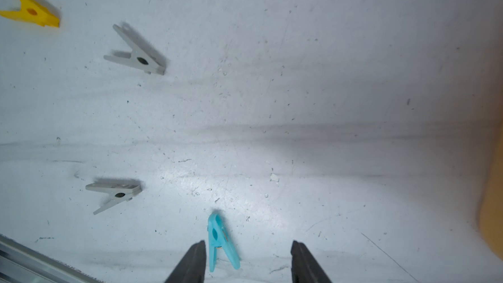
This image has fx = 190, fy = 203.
**A tray lid slides in from the camera's right side. Which is hidden first: the yellow clothespin near x=32, y=13 or the teal clothespin near x=218, y=240? Format: JSON**
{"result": "the teal clothespin"}

**To push the grey clothespin near x=139, y=60 aside, should the gripper travel along the left or right part of the frame? Format: JSON**
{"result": "left"}

**Would telling the robot to swing its gripper leftward in the camera frame send it toward it or away from it, with respect to the grey clothespin near x=139, y=60? Format: JSON**
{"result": "toward it"}

**Should I tell a person facing the camera to turn to their right from the teal clothespin near x=218, y=240 to find the yellow clothespin near x=32, y=13? Format: JSON**
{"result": "yes"}

